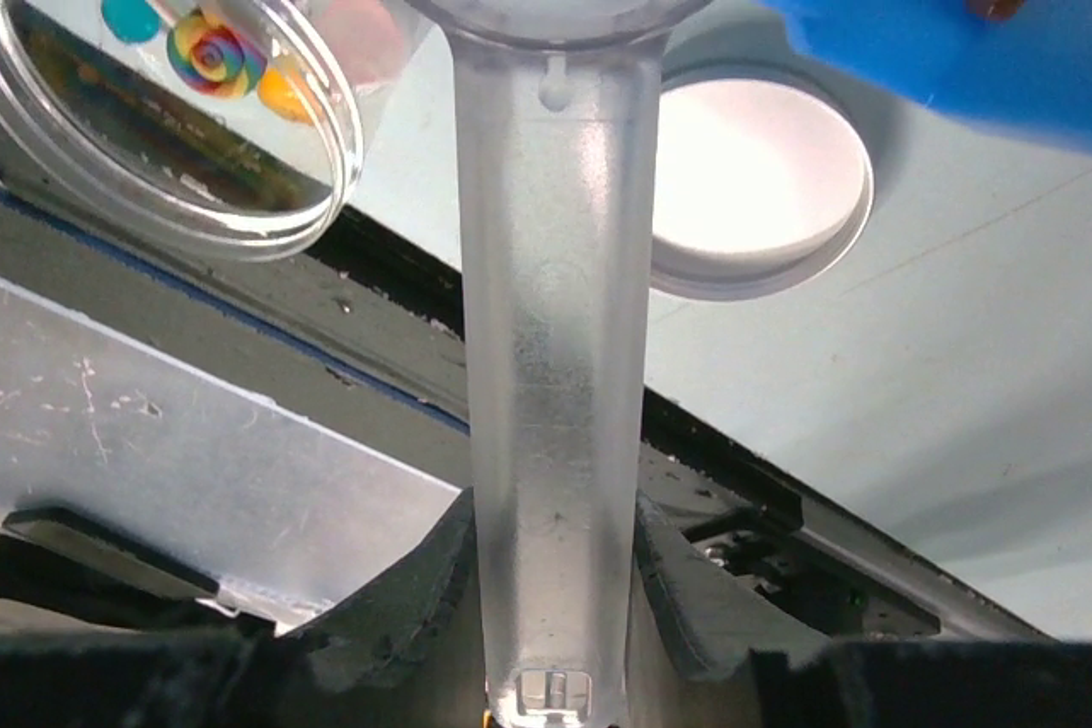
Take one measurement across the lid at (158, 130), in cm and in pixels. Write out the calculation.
Real size ≈ 8.3 cm
Edges: (9, 130), (362, 130)
Apparent size = 362 − 9 = 353 px
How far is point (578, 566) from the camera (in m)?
0.11
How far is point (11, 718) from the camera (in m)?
0.03
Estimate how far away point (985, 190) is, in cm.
21.5
